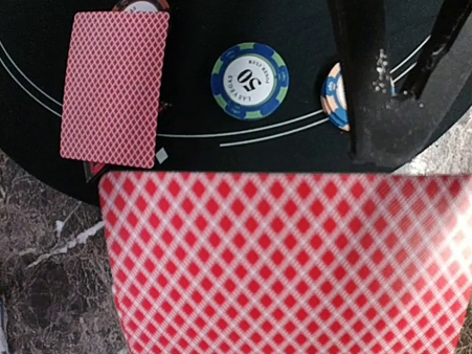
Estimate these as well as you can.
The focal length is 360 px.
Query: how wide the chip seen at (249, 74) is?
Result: 3.9 cm
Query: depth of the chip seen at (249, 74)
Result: 18.0 cm
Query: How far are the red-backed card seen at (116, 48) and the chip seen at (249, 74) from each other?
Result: 7.9 cm
